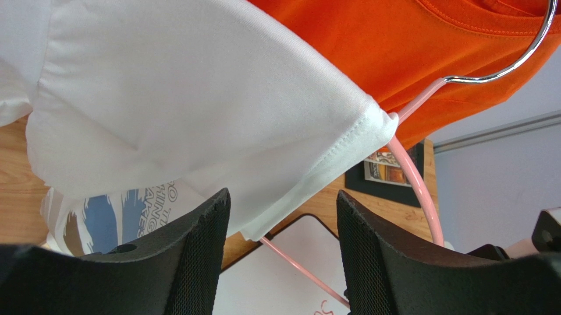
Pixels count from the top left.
### Seen from the camera, does the white tee @ 180,90 appear closer or farther than the orange t-shirt @ 398,43?
Closer

### In the photo, is the white tee @ 180,90 right or left of the orange t-shirt @ 398,43?
Left

